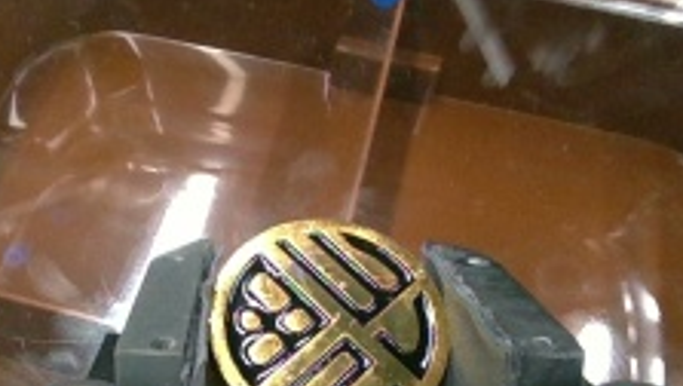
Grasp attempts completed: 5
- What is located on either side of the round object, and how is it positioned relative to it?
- A dark gray gripper finger is next to the round object on both its left and its right.
- Measure the round gold-and-black knob at (326, 350) to pixel (589, 13), straight line.
- 145mm
- What is the distance between the camera and pixel (117, 4)?
- 224mm
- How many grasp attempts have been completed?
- Five grasp attempts have been completed.
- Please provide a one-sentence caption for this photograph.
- A round object with a gold-and-black design sits between two dark gray gripper fingers in front of clear plastic.
- Is pixel (555, 258) less than 90mm from the camera?
- No
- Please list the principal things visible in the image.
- Round patterned object, two gripper fingers, clear plastic, brown surface
